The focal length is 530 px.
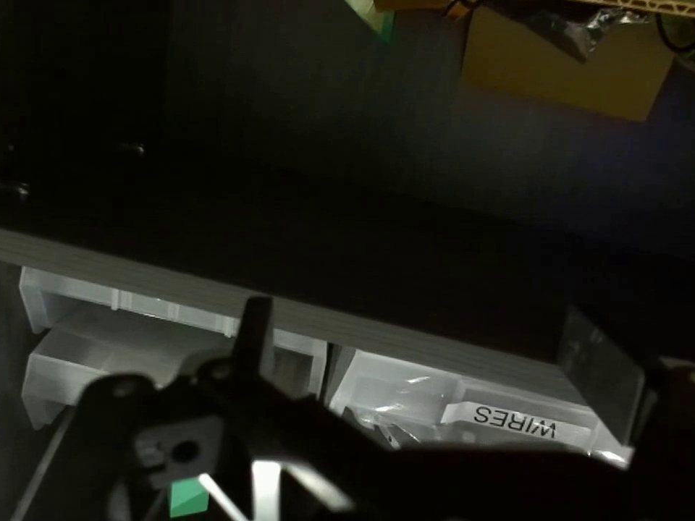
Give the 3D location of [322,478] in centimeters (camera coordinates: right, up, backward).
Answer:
(-0.4, -3.3, -8.0)

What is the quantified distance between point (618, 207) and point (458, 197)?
0.622ft

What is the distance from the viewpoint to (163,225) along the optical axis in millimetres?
420

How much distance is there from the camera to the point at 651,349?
1.260ft

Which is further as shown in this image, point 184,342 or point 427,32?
point 427,32

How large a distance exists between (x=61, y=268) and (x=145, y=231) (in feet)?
0.218

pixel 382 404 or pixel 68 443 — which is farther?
pixel 382 404

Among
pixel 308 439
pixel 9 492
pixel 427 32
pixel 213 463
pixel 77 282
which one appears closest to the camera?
pixel 308 439

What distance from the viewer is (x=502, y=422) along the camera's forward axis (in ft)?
1.288

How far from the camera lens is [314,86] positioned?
65.8 centimetres

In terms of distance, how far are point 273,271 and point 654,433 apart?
30.9 cm

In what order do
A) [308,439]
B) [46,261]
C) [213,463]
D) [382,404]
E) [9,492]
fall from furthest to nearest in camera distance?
1. [9,492]
2. [382,404]
3. [46,261]
4. [213,463]
5. [308,439]

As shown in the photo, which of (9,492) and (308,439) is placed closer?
(308,439)

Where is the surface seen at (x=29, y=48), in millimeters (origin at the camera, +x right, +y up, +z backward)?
(-241, 161, -391)

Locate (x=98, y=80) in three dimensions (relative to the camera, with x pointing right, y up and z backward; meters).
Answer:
(-0.239, 0.173, -0.500)

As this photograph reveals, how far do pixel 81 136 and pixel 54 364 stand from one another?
21.4cm

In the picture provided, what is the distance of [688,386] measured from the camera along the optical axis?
11.6 centimetres

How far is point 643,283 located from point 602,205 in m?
0.156

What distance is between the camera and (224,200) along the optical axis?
0.506 m

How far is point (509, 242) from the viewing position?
22.63 inches

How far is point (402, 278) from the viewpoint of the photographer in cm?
41.7

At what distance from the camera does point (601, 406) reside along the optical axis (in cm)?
14.3

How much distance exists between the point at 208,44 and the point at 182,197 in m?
0.261
